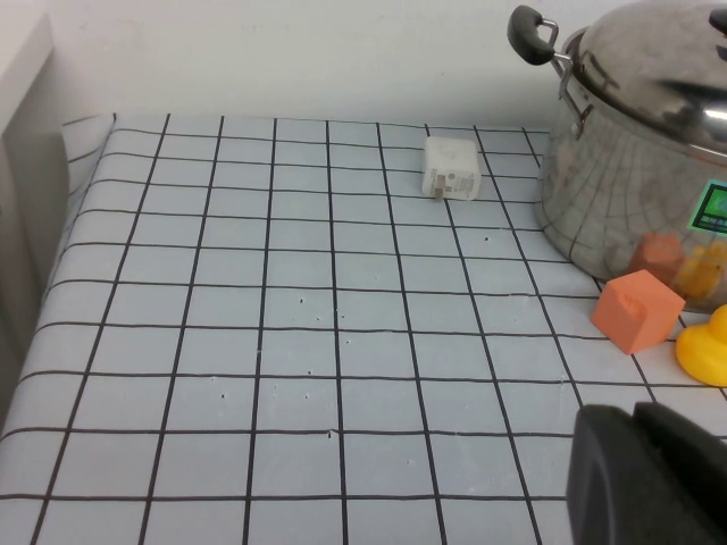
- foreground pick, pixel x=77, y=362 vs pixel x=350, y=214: Pixel x=77, y=362
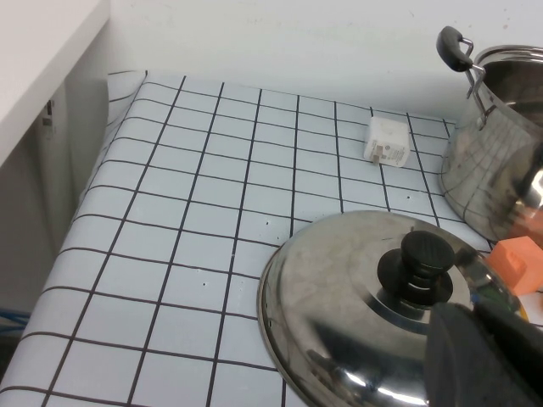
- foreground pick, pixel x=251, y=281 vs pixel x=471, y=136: Pixel x=251, y=281
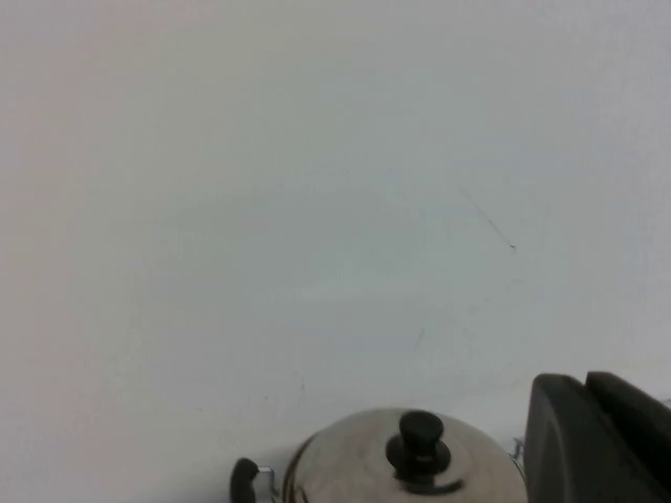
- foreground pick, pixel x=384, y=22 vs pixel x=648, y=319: Pixel x=384, y=22
